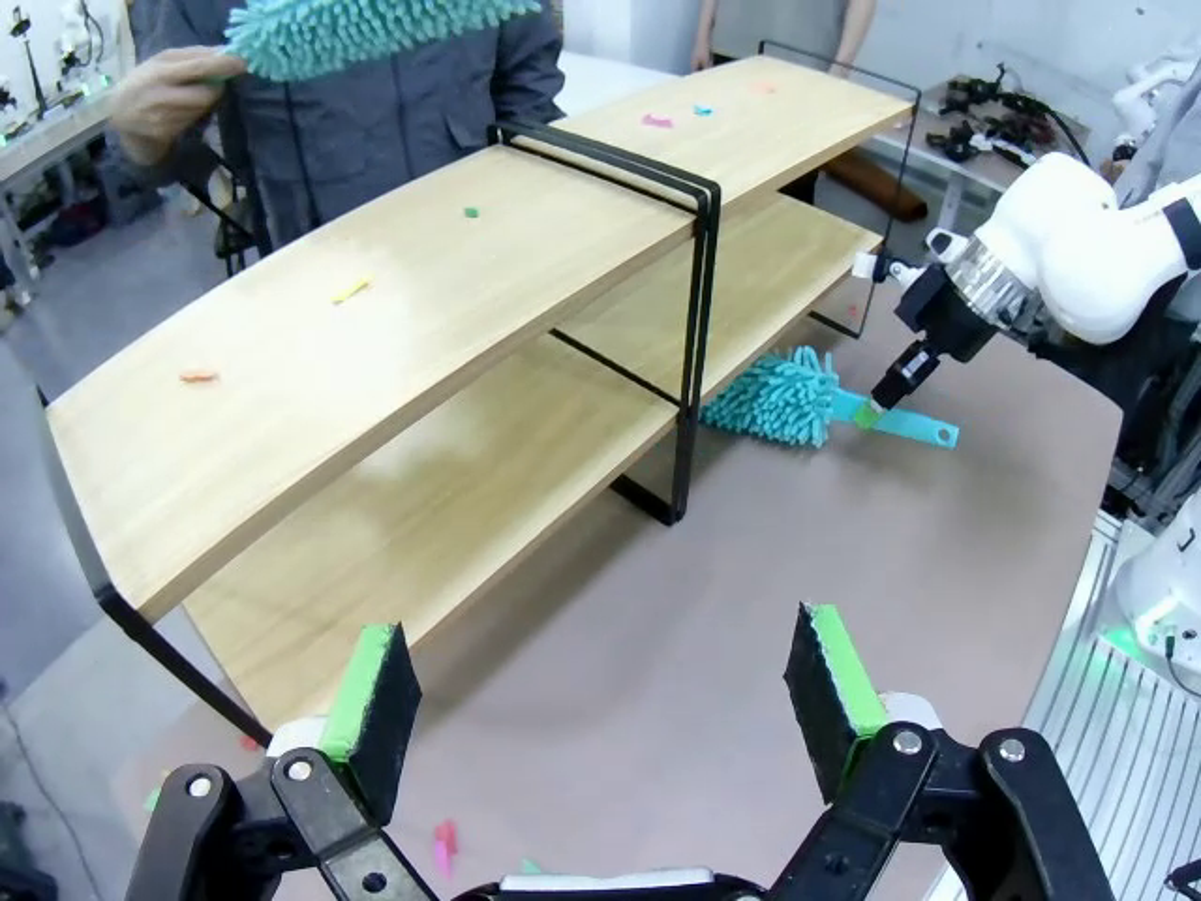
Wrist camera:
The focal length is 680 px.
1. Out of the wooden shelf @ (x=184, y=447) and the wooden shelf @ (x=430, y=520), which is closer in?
The wooden shelf @ (x=184, y=447)
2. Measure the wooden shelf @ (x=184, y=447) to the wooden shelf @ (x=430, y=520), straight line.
Around 0.216 m
